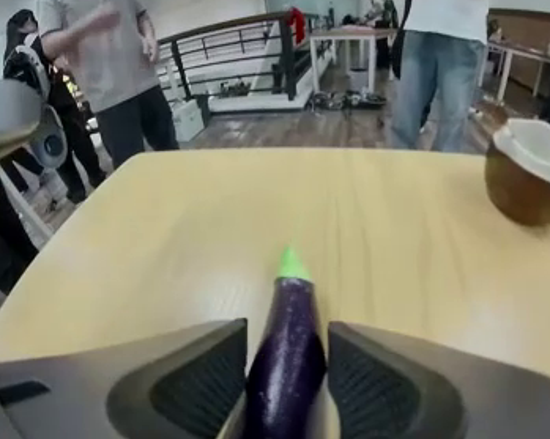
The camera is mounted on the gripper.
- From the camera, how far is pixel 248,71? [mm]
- The depth is 2779 millimeters.
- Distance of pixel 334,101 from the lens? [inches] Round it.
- I'd estimate 92 inches.
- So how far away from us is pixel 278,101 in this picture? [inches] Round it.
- Depth: 100 inches.
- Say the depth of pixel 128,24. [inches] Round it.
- Somewhere near 30 inches.
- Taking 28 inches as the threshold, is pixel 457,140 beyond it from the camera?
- Yes.
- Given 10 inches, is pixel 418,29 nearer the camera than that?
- No.
